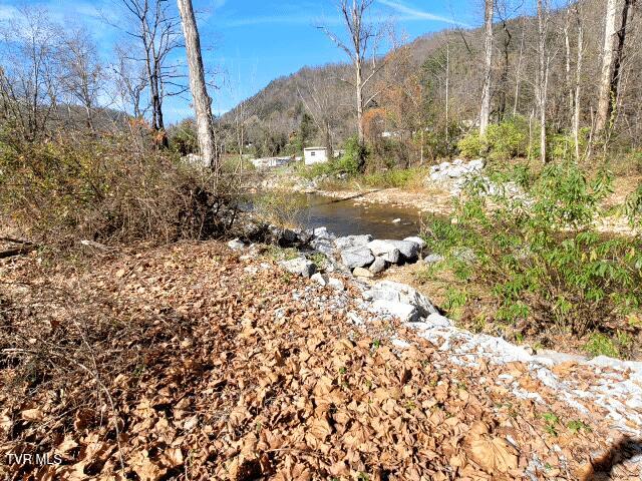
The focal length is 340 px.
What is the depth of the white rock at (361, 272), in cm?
612.9
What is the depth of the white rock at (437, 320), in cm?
350.0
